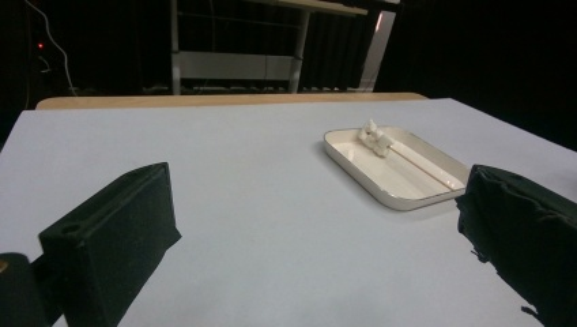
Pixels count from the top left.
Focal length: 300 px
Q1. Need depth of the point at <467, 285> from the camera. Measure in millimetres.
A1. 225

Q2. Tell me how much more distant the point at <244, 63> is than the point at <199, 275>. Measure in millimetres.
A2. 1593

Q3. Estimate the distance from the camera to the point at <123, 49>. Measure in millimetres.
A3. 1510

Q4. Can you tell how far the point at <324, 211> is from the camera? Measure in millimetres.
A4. 274

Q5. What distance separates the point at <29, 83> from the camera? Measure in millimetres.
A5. 1138

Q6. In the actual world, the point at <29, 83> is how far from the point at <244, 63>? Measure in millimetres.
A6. 1032

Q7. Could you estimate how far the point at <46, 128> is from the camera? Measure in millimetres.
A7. 320

